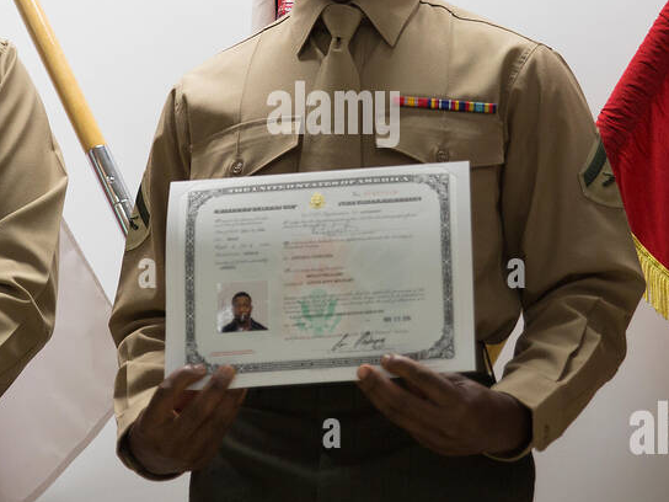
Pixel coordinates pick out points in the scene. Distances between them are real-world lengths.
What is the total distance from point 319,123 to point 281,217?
0.26 meters

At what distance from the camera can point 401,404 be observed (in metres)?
1.77

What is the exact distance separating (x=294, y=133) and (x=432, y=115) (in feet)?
0.67

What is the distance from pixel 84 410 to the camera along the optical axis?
300cm

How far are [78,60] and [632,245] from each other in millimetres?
1845

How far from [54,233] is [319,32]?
0.55m

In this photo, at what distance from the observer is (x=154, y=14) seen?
347 cm

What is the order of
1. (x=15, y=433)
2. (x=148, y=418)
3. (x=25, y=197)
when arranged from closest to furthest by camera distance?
(x=148, y=418) < (x=25, y=197) < (x=15, y=433)

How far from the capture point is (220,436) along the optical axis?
1886mm

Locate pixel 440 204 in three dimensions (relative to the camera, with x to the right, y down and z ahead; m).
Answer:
(0.14, -0.06, 1.83)

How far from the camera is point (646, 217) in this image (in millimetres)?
3009

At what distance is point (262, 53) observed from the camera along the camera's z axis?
2187 mm

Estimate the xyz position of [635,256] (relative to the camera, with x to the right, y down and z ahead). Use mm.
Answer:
(435, 8, 2024)

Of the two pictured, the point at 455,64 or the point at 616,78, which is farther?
the point at 616,78

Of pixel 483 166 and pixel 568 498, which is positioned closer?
pixel 483 166

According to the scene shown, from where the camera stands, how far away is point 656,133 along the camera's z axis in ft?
9.91

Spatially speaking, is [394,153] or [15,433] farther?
[15,433]

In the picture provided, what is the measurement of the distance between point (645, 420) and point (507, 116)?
139 centimetres

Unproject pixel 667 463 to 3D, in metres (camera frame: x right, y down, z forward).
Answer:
(0.76, 0.48, 3.21)

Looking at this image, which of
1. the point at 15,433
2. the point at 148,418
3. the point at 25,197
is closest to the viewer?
the point at 148,418

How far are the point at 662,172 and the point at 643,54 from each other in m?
0.26

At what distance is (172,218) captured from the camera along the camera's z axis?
1.90m

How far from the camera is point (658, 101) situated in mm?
3024
